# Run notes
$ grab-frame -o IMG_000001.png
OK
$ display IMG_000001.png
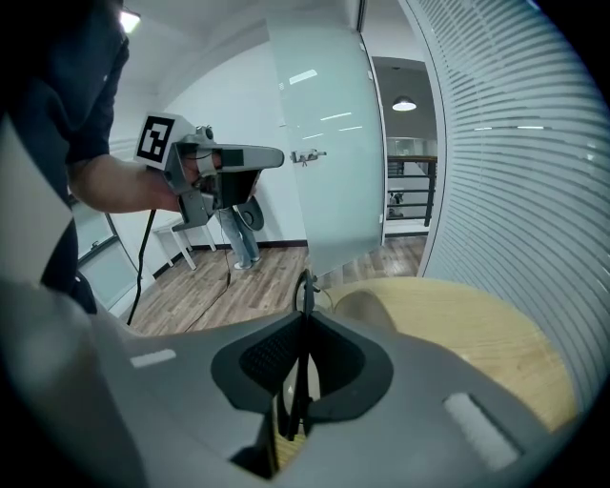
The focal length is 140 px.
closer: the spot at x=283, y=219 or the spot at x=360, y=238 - the spot at x=360, y=238
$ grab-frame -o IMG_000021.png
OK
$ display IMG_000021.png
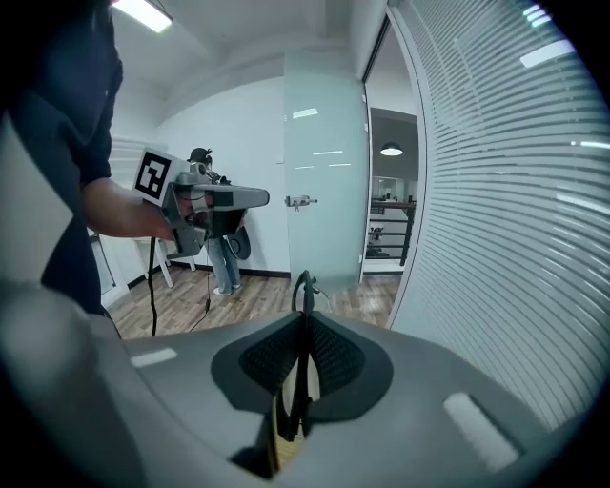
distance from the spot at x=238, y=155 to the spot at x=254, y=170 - 0.3 m
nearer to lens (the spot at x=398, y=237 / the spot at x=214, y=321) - the spot at x=214, y=321
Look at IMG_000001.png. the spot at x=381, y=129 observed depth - 1.0 m
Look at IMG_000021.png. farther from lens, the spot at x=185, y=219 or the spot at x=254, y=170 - the spot at x=254, y=170
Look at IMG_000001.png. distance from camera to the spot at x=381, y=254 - 1.5 m
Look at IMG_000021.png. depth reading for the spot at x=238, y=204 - 0.2 m
